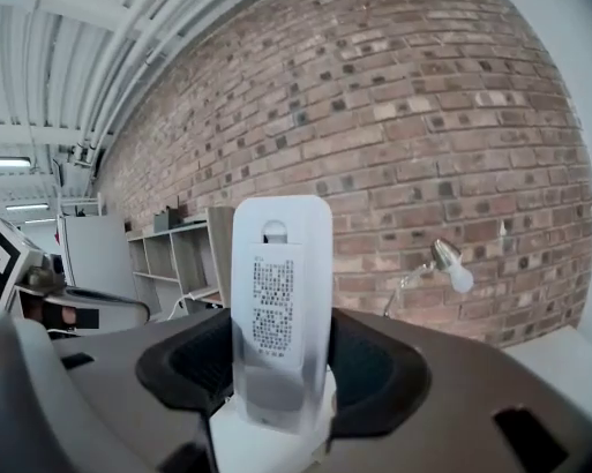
the slim white plastic remote control at <280, 279> depth from viewpoint	3 inches.
the surface at <115, 254> → the slim white plastic remote control at <280, 279> length	66 inches.
the surface at <175, 104> range from camera	28 inches.
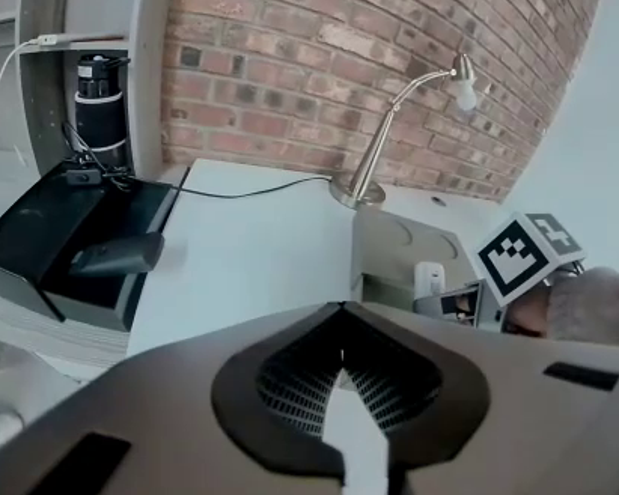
the remote at <429, 280> depth from viewpoint	12 inches.
the surface at <493, 48> → the remote at <429, 280> length	27 inches.
the surface at <231, 72> range from camera	15 inches.
